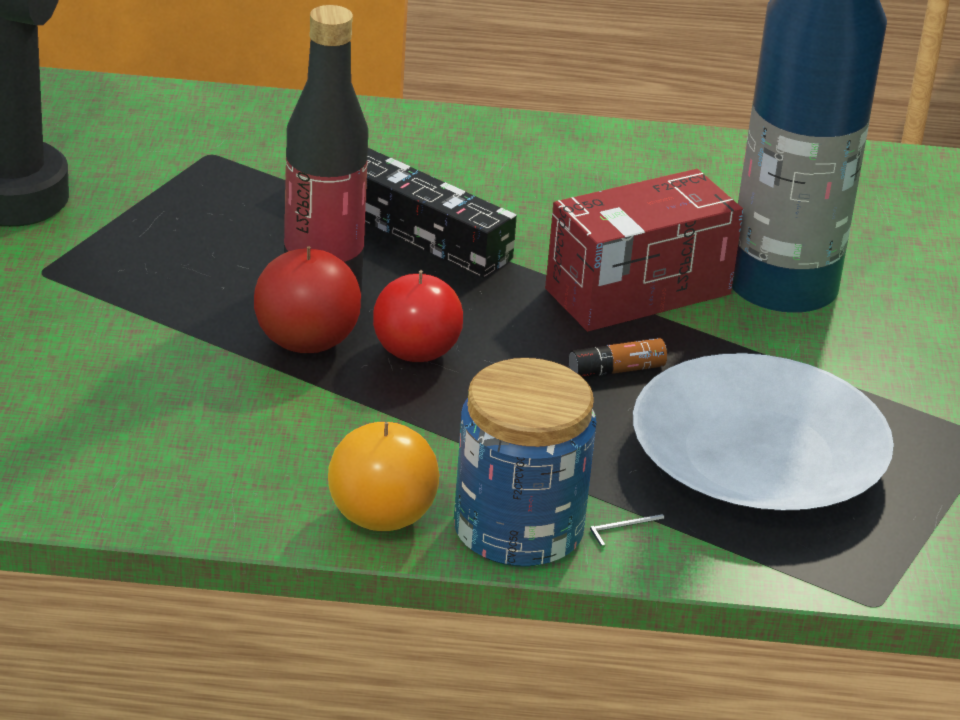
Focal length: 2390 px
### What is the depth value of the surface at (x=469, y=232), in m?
about 1.84 m

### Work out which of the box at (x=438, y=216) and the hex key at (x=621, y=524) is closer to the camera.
the hex key

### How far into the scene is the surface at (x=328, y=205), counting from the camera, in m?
about 1.75 m

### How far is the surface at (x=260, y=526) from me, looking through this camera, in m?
about 1.59 m

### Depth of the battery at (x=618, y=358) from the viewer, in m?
about 1.75 m

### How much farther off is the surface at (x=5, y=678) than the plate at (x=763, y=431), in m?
about 0.80 m

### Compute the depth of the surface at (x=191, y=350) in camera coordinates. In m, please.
about 1.75 m

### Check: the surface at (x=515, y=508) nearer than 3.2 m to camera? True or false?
true

